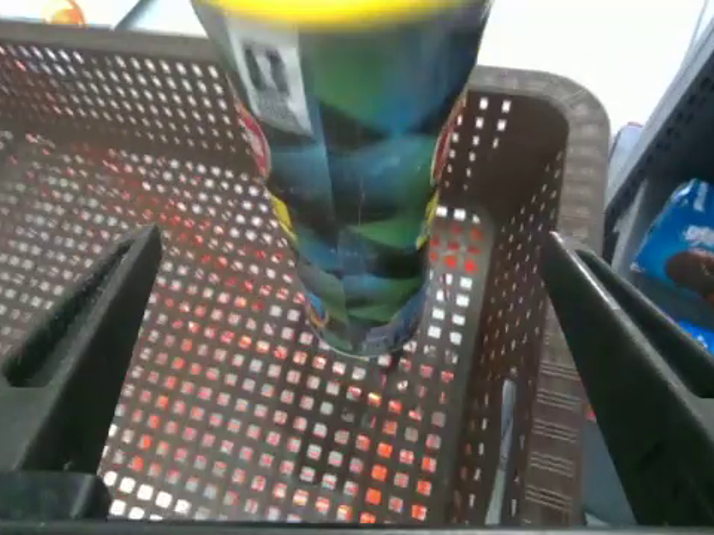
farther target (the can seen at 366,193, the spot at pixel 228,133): The spot at pixel 228,133.
